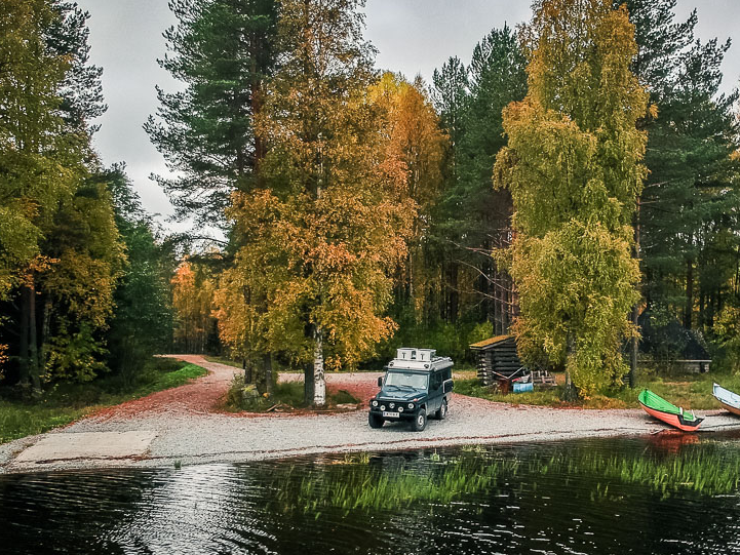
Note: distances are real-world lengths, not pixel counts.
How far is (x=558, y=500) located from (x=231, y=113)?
76.3 feet

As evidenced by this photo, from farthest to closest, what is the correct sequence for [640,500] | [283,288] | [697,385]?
[697,385], [283,288], [640,500]

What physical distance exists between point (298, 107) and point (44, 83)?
28.5ft

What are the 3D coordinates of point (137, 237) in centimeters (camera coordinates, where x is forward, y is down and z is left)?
(4179, -228, 1267)

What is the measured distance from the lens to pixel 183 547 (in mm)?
12816

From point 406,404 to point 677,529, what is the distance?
12.7 metres

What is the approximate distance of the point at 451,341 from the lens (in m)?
48.4

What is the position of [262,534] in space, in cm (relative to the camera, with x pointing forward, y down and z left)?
(1335, 471, 188)

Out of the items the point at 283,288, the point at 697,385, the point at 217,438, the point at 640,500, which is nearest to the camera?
the point at 640,500

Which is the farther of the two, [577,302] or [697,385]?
[697,385]

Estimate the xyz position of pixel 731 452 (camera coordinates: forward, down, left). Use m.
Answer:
(20.64, 5.69, -11.57)

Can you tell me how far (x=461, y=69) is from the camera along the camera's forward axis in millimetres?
51998

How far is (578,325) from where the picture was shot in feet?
98.6

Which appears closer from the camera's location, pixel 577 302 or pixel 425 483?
pixel 425 483

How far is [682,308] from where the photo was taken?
149 ft

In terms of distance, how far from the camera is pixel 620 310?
2931cm

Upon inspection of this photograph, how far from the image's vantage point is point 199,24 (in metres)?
31.2

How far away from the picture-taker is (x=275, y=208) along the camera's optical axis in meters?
28.8

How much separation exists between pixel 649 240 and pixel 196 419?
24.9 metres

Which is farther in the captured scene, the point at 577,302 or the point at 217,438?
the point at 577,302

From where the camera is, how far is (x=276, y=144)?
95.5ft

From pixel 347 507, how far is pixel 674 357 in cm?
3224

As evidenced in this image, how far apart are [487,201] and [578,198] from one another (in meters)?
11.5
